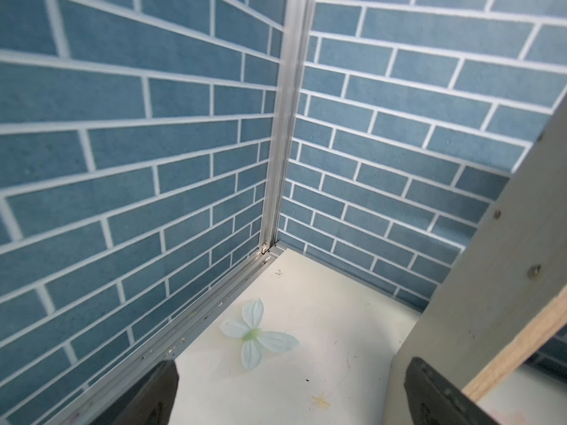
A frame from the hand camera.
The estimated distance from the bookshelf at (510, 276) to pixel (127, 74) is 13 in.
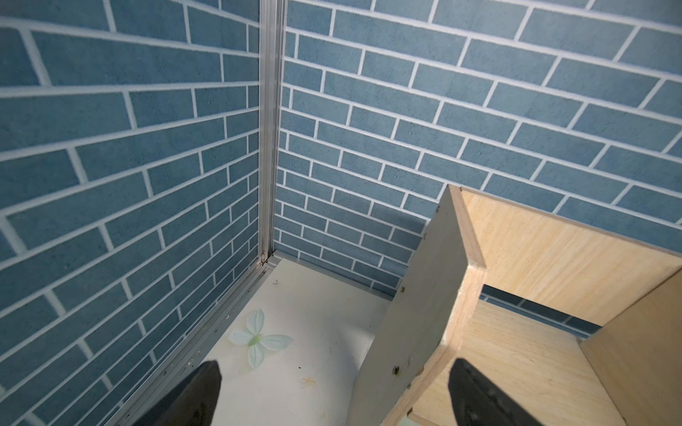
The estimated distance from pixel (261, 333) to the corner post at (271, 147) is 14 in.
